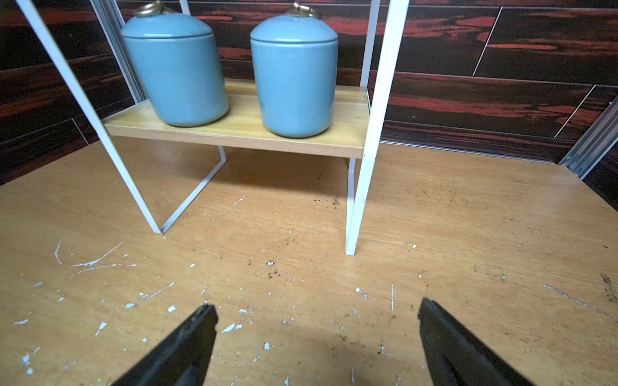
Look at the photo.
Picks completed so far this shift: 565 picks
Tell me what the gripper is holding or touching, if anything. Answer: Nothing, it's empty
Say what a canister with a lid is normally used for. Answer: Storing dry goods such as tea
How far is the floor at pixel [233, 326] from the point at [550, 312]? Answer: My estimate is 363 mm.
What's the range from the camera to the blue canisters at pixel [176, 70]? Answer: The blue canisters at pixel [176, 70] sits about 195 mm away.
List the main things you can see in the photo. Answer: Two lidded containers sit on a small shelf with a white metal frame, on a scuffed wooden surface in front of dark wood-look panels.
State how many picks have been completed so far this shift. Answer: 565 picks
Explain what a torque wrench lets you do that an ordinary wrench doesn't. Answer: It lets you tighten a bolt or nut to a specific, measured torque.
